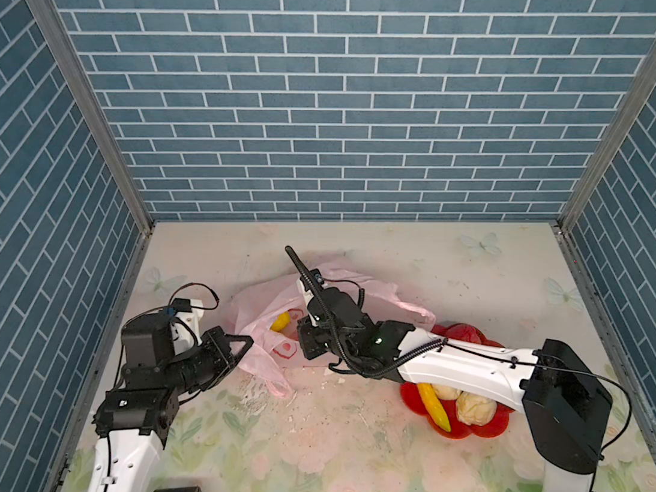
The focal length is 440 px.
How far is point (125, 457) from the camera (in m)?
0.493
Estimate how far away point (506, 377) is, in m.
0.503
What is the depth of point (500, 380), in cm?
50.8
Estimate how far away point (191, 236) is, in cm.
121.7
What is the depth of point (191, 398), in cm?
65.5
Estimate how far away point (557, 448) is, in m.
0.484
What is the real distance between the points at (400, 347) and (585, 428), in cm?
23.2
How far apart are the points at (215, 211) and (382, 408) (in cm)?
71.5
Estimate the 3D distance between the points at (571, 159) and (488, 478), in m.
0.787
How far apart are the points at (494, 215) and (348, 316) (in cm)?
78.7
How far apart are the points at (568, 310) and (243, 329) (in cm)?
78.4
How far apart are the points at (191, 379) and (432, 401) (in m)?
0.462
